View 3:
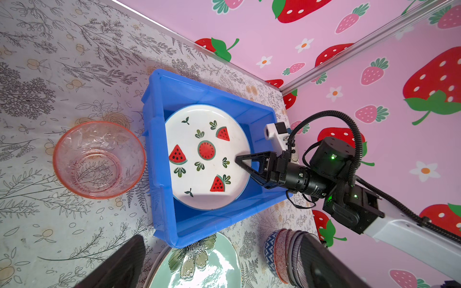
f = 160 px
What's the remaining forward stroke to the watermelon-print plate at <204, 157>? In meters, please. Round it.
0.24

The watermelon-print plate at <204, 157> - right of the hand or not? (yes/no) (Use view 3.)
No

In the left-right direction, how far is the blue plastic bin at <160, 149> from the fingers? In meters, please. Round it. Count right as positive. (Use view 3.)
-0.08

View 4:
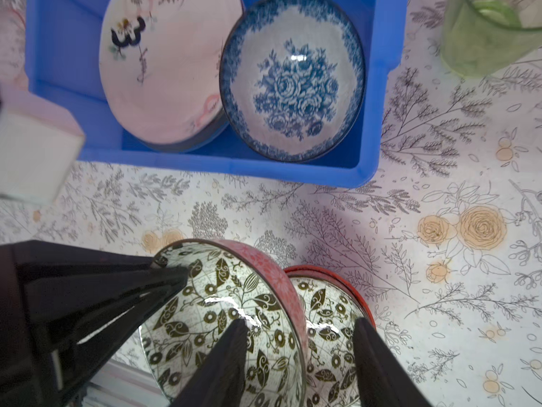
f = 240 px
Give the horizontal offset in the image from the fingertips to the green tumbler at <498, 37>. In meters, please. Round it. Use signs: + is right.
0.13

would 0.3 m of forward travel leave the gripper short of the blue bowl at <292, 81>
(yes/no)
No

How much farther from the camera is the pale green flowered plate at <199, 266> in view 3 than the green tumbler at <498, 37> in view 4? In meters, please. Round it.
0.15

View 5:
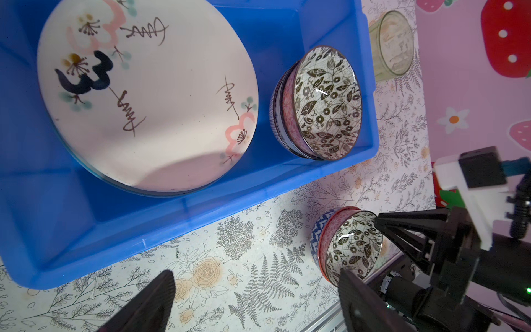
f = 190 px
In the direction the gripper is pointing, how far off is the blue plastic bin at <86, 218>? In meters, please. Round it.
0.09

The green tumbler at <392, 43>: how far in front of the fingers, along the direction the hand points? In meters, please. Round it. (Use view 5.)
0.25

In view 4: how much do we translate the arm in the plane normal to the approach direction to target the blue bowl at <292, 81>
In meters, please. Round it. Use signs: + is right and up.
[0.00, 0.08]

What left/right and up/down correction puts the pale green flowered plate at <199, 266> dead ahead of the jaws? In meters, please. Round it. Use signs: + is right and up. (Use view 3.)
[-0.04, -0.22]

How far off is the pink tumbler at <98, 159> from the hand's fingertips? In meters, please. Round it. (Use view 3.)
0.25

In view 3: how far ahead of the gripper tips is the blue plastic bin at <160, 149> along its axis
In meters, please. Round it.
0.14

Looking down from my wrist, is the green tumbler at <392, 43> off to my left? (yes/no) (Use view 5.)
No

